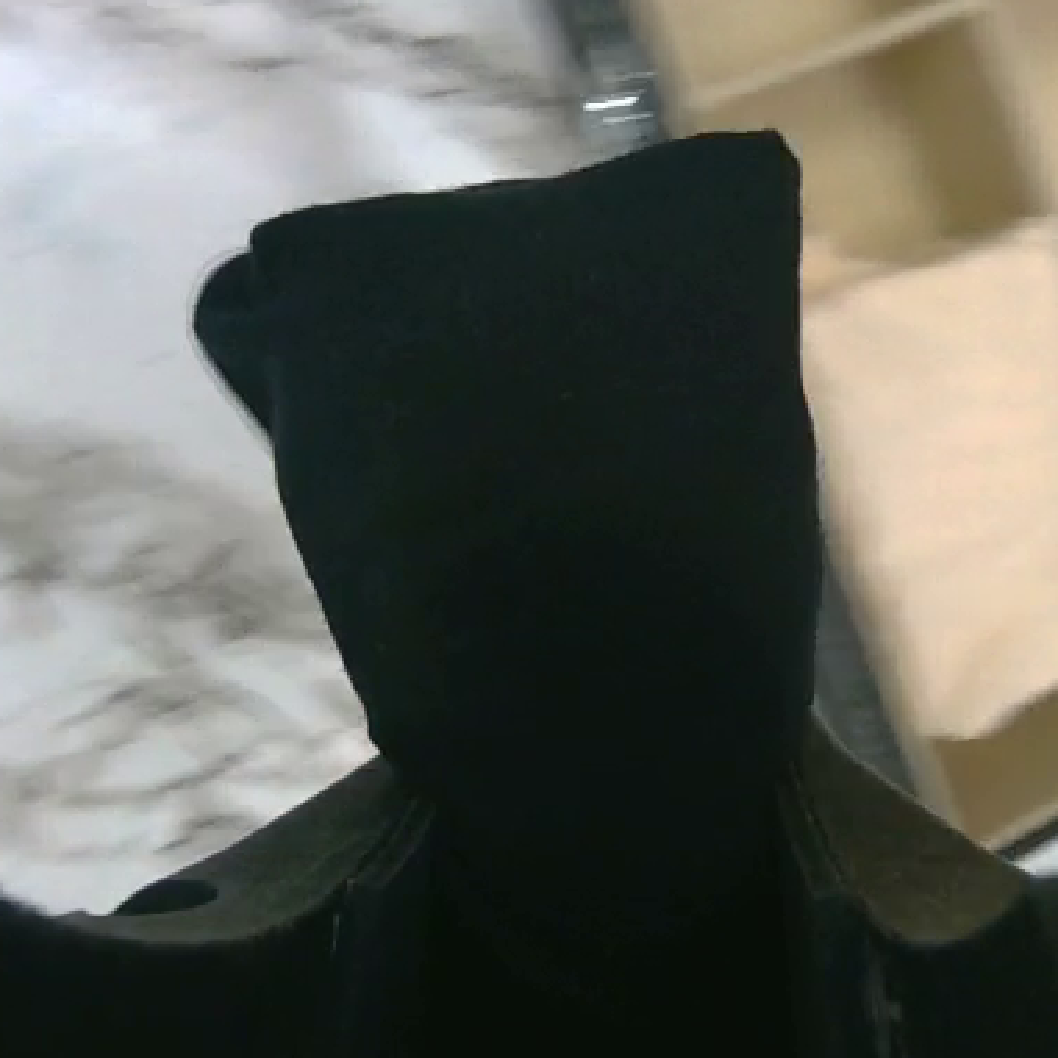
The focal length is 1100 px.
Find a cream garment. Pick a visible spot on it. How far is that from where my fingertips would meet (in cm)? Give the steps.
Where the fingertips would meet: pixel (632, 689), depth ≈ 14.9 cm
Cream garment: pixel (942, 370), depth ≈ 21.5 cm
Forward = object depth - fingertip depth = 21.5 - 14.9 = 6.6 cm
Right of the fingertips ≈ 5.8 cm
Down from the fingertips ≈ -5.4 cm
Straight-line distance = sqrt(forward^2 + right^2 + down^2) = sqrt(6.6^2 + 5.8^2 + (-5.4)^2) = 10.3 cm
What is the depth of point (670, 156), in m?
0.093
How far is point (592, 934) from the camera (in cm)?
9.0
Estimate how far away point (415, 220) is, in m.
0.090
